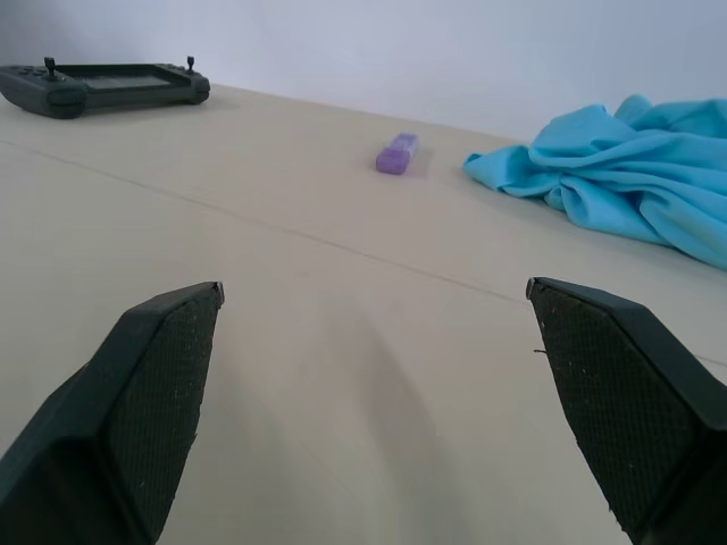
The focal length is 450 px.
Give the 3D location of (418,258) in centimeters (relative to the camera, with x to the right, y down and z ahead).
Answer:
(3.9, -0.8, 27.6)

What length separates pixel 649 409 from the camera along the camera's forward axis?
0.207 feet

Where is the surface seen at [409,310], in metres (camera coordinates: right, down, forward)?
(0.027, 0.020, 0.220)

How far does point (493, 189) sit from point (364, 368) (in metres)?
0.280

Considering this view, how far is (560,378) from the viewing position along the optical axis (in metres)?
0.088

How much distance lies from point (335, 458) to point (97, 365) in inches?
3.69

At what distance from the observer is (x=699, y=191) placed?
0.968 ft

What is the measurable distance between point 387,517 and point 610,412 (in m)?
0.075

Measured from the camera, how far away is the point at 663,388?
6.1 cm

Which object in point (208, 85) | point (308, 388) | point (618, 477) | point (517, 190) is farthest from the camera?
point (208, 85)

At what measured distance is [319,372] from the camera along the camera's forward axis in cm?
17.3

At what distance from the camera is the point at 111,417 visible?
0.056 m

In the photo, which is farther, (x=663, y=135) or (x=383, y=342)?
(x=663, y=135)

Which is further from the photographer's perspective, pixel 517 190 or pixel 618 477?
pixel 517 190

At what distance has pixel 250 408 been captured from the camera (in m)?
0.153

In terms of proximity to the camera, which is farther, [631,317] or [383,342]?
[383,342]

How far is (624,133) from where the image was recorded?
1.104 ft

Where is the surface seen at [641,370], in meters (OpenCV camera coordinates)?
(0.042, 0.015, 0.064)

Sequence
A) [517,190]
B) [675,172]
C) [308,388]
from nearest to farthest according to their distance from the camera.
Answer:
[308,388] < [675,172] < [517,190]

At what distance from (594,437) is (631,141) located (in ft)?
1.052

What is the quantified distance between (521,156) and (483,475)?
312mm

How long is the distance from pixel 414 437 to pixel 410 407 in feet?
0.047

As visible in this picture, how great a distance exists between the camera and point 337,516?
0.121 meters
